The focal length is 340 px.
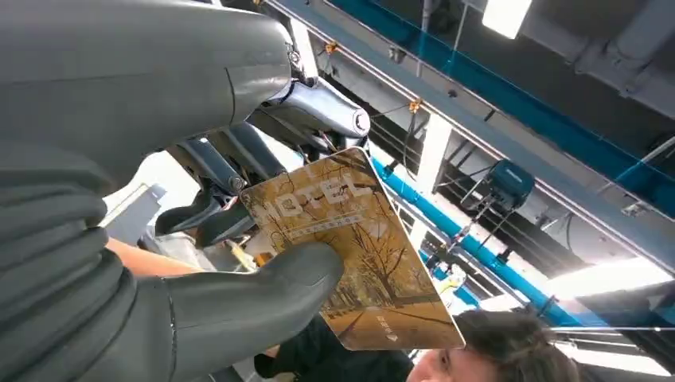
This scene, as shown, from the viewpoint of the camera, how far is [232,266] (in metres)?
2.602

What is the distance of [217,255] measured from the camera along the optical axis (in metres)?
2.607

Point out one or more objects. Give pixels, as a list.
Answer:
- card (354, 251)
